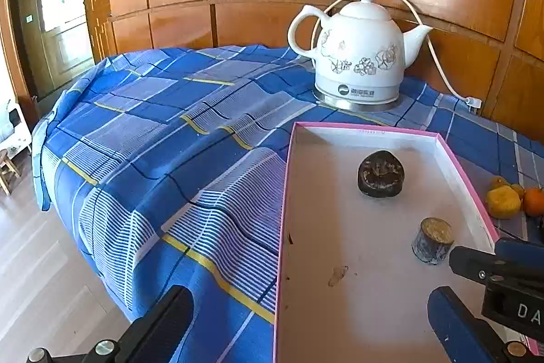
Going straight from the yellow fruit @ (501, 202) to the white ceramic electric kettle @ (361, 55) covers 27 cm.
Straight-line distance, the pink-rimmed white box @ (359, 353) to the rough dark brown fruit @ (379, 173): 17 cm.
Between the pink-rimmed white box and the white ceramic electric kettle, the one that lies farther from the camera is the white ceramic electric kettle.
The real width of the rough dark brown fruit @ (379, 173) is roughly 5 cm.
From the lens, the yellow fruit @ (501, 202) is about 26 cm away.
